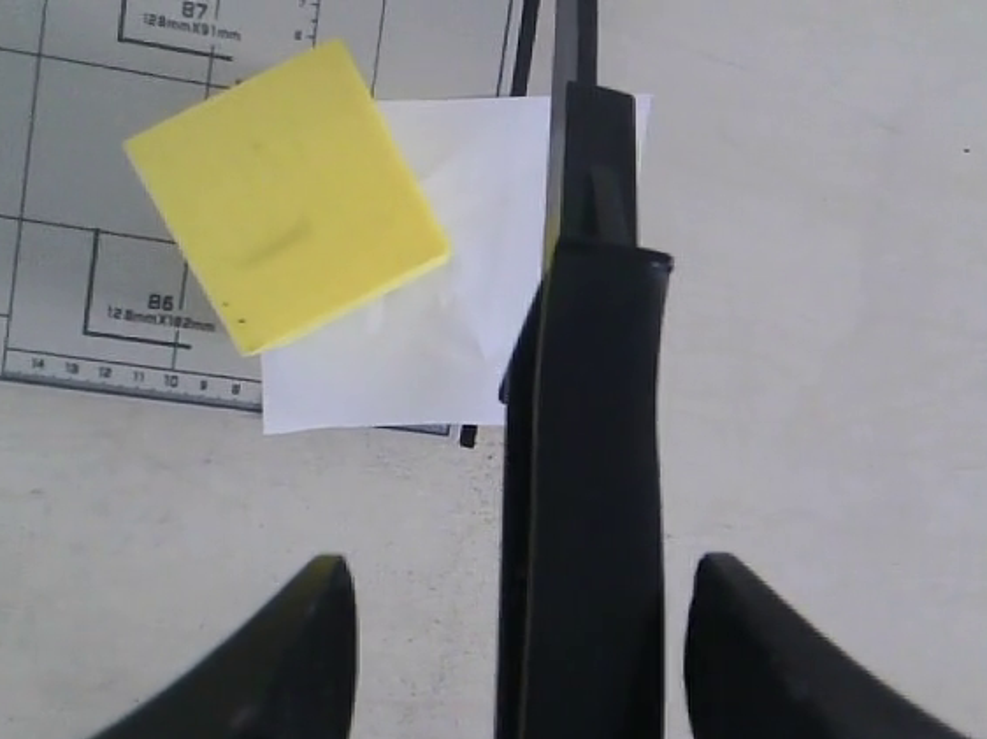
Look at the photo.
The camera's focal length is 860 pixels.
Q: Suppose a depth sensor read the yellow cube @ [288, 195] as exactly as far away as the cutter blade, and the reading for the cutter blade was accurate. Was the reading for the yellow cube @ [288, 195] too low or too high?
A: Too low
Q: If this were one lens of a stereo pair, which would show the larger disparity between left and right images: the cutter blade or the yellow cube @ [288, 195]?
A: The cutter blade
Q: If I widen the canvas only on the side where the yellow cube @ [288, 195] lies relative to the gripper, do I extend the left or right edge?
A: Left
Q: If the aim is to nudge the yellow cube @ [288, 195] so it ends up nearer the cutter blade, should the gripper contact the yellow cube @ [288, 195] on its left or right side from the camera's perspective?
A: Left
